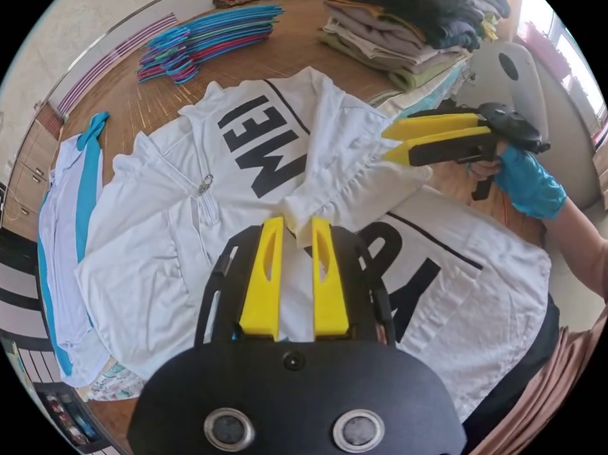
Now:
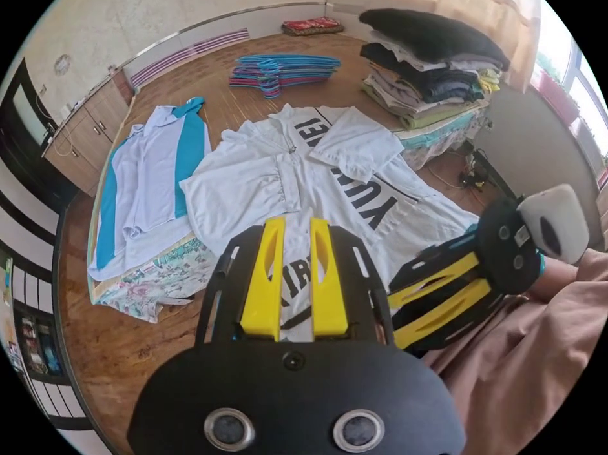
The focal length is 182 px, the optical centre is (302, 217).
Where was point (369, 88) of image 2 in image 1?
[333, 37]
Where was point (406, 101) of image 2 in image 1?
[397, 48]
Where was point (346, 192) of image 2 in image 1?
hidden
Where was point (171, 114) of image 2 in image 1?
[75, 147]
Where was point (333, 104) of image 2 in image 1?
[281, 68]
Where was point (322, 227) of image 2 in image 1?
moved
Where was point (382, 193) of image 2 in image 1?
[409, 249]
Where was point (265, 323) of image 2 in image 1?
on the gripper
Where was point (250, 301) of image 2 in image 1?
on the gripper
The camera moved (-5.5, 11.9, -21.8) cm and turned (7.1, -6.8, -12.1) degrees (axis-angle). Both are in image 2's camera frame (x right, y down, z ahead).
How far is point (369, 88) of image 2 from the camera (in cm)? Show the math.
Match in image 1: (333, 37)
Lens distortion: too large to triangulate
Estimated depth ~ 56.7 cm
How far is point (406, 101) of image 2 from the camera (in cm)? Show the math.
Match in image 1: (397, 48)
Lens distortion: too large to triangulate
Estimated depth ~ 46.5 cm
